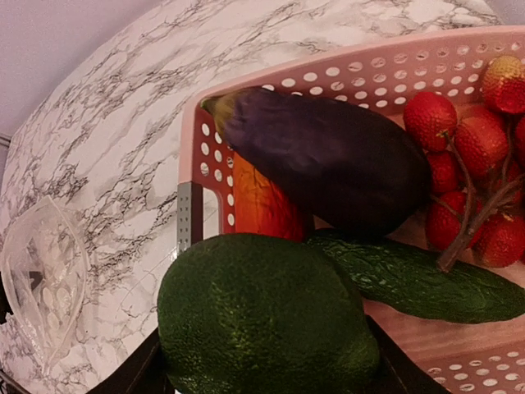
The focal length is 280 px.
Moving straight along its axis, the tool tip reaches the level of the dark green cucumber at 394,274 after 5.0 centimetres.
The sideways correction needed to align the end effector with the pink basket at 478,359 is 15.0 centimetres right.
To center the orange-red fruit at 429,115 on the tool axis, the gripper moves 10.3 centimetres right and 6.8 centimetres up.
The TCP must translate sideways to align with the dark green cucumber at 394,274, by 8.0 centimetres right.
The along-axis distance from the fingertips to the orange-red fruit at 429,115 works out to 8.7 centimetres.
